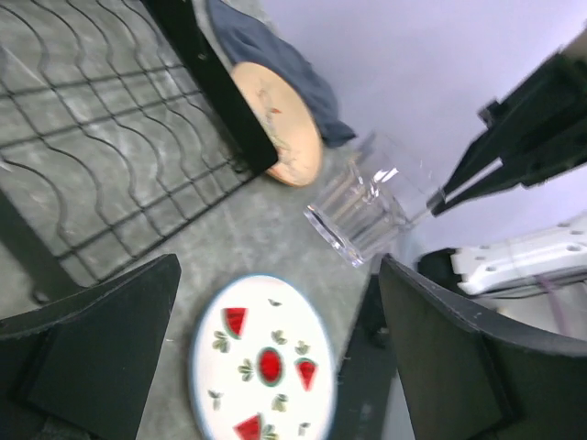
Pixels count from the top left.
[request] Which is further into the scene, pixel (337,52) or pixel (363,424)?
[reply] Pixel (337,52).
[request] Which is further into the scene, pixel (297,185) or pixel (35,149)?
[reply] Pixel (297,185).
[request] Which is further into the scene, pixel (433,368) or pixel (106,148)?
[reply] Pixel (106,148).
